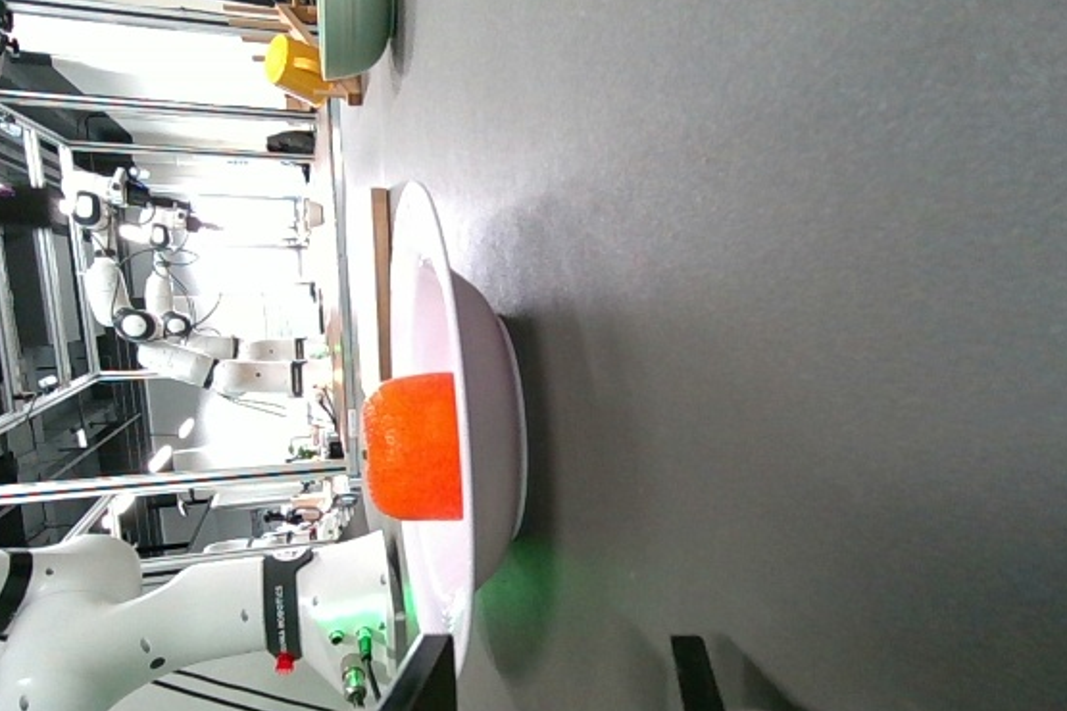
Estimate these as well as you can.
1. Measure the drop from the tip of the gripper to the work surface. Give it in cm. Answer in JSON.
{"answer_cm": 3.7}
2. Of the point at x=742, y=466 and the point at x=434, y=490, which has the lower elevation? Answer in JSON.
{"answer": "point at x=742, y=466"}
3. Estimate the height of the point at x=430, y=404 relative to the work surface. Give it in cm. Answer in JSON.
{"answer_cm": 3.6}
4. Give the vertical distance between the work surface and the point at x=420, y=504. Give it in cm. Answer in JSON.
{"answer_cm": 4.1}
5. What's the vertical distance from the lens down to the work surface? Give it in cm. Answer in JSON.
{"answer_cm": 8.2}
